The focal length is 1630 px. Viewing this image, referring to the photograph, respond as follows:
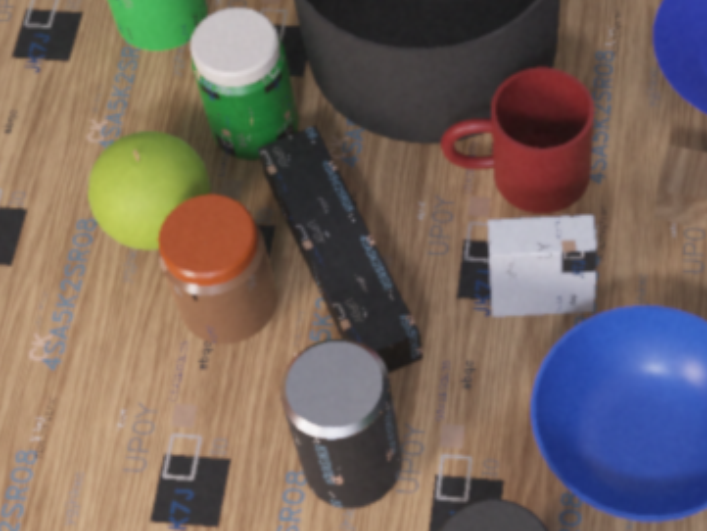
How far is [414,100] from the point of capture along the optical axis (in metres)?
1.164

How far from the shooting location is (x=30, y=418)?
1.129 meters

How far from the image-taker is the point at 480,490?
3.509 ft

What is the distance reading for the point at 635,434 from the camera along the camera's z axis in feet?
3.525

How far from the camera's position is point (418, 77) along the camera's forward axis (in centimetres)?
113.8

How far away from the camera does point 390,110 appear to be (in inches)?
46.54

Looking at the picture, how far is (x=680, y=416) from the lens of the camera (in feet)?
3.535

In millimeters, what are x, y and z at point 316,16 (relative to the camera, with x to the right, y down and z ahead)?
(-25, -172, 1135)

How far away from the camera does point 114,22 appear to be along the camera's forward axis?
1.296 meters

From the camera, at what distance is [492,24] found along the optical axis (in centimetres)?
125.8
